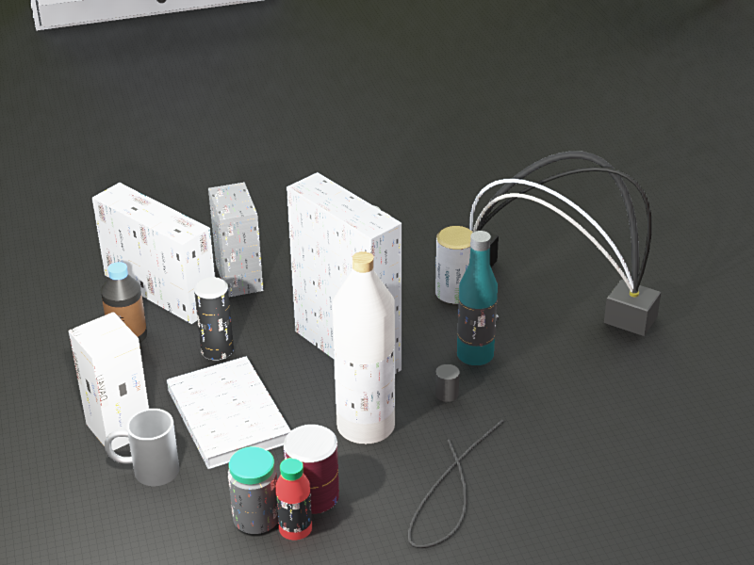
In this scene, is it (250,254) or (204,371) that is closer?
(204,371)

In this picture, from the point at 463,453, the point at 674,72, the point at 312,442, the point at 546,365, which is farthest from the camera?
the point at 674,72

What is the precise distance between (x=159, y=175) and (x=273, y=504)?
973mm

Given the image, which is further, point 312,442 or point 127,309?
point 127,309

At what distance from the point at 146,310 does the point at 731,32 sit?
1.596 metres

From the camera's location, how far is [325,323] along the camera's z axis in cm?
210.9

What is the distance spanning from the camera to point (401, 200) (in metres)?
2.513

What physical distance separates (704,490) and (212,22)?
5.801 ft

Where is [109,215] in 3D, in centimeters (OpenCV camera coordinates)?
(-44.8, -11.3, 221.9)

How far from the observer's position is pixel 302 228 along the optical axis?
2043 mm

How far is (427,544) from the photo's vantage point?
1.812 meters

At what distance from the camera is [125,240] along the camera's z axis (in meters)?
2.225

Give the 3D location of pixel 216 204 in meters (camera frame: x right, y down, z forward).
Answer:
(-0.268, -0.130, 2.212)

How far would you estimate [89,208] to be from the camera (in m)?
2.500

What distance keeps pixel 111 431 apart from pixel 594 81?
1.433m

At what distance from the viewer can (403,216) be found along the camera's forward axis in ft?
8.100

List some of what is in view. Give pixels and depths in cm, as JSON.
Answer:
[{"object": "mug", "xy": [149, 446], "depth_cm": 186.6}, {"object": "bottle", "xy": [477, 304], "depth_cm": 204.8}]

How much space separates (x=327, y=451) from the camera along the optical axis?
1.809 m
